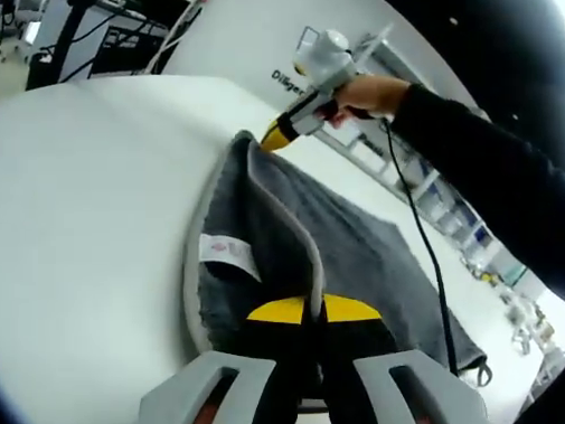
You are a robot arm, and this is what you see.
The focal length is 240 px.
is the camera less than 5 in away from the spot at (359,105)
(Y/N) N
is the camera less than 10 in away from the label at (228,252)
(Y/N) Y
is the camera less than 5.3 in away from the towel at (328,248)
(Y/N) N
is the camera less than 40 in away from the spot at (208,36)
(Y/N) N
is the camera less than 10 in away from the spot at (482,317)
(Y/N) N
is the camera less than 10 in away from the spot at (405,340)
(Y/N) Y
